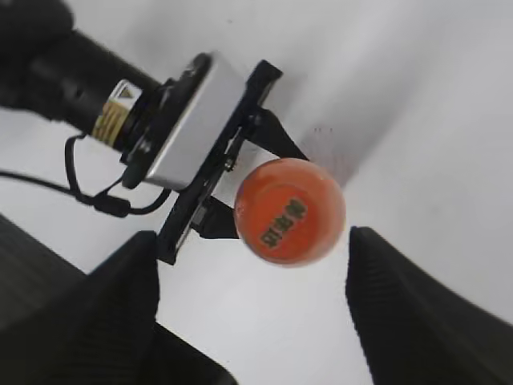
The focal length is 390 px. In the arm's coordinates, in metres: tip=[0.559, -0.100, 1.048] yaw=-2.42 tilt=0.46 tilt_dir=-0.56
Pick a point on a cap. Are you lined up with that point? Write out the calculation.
Cap: pixel (290, 210)
Going straight down, the gripper lands at: (265, 243)
Gap right in the picture ≈ 0.010 m
Gap up in the picture ≈ 0.013 m
Picture right, in the arm's axes = (cos(yaw), sin(yaw)) = (cos(-2.42), sin(-2.42)) = (-0.751, -0.661)
Picture up, in the arm's axes = (-sin(yaw), cos(yaw)) = (0.661, -0.751)
Move = gap right × picture right + gap up × picture up = 0.010 × (-0.751, -0.661) + 0.013 × (0.661, -0.751) = (0.001, -0.016) m
New position = tip + move = (0.559, -0.100) + (0.001, -0.016) = (0.560, -0.116) m
Length of the move = √(0.001² + (-0.016)²) = 0.016 m
Lined up (within 0.02 m)? 0.016 < 0.02, so yes
